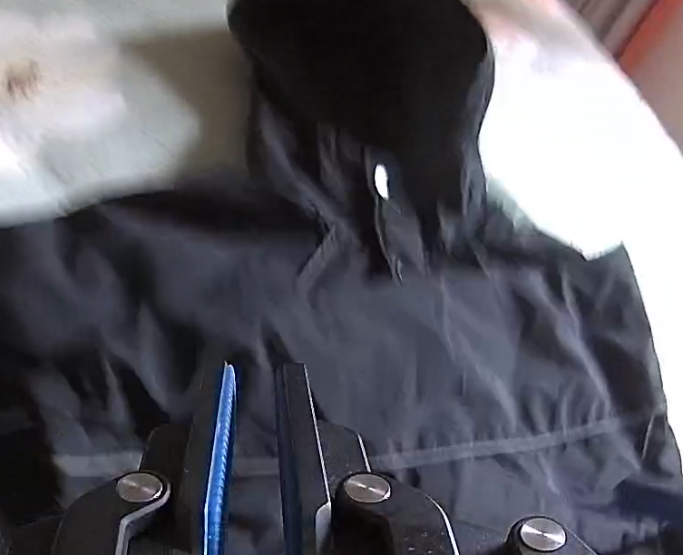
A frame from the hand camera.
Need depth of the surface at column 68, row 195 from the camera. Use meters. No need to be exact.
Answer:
0.34
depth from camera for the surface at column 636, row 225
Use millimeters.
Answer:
685
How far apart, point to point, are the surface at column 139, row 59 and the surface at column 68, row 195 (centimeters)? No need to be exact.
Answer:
18
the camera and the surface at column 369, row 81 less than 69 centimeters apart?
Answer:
Yes.
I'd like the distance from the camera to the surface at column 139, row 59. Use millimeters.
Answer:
458
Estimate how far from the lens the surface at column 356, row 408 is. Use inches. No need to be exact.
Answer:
13
